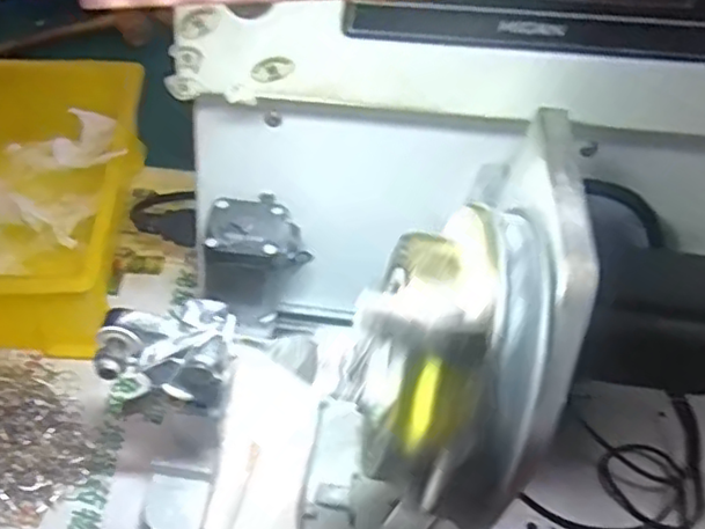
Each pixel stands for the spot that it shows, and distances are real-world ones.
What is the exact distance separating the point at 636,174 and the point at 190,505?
280mm

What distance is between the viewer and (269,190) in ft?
1.356

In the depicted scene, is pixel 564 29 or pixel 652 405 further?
pixel 652 405

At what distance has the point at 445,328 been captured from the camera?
217 mm

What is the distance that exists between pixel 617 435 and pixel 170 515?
10.01 inches

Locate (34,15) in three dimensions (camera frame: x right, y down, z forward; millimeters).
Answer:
(-328, -256, 734)

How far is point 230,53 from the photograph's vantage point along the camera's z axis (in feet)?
1.042

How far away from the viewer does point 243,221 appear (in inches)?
15.51

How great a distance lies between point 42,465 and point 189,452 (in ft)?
0.304

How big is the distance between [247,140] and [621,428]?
264mm

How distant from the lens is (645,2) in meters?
0.299

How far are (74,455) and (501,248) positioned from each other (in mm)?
272

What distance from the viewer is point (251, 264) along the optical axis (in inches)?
14.92

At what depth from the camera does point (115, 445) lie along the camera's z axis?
1.320 feet

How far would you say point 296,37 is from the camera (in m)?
0.313

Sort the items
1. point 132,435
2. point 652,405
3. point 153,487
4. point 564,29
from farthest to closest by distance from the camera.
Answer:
point 652,405 > point 132,435 > point 153,487 > point 564,29

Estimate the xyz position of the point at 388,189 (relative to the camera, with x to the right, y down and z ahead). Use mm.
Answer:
(16, -38, 412)

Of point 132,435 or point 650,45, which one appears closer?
point 650,45

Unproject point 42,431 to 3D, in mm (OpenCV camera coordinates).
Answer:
(-184, 97, 391)

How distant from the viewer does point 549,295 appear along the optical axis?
0.245m

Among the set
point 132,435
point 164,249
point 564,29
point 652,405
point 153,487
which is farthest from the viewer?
point 164,249

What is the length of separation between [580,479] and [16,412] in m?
0.323
